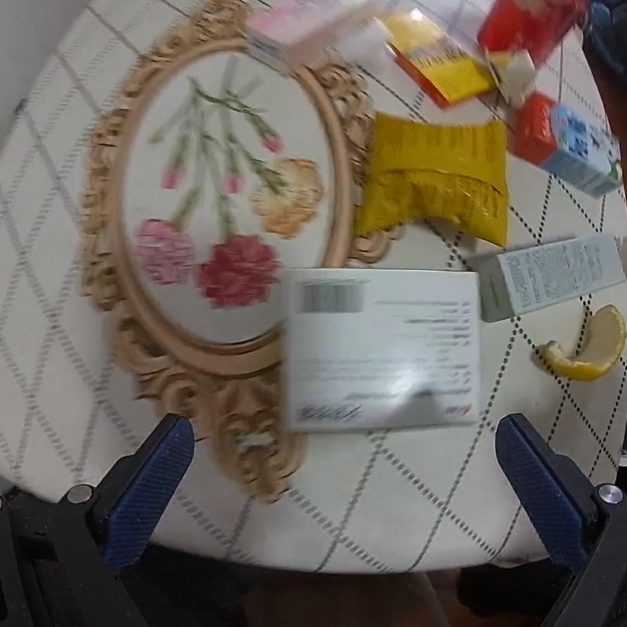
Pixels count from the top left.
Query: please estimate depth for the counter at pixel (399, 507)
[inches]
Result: Maybe 7.5 inches.
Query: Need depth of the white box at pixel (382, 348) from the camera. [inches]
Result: That's 5.6 inches.
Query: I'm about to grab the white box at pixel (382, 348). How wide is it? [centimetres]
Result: Maybe 8.2 centimetres.
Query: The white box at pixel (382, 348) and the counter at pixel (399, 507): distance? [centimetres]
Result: ~11.3 centimetres
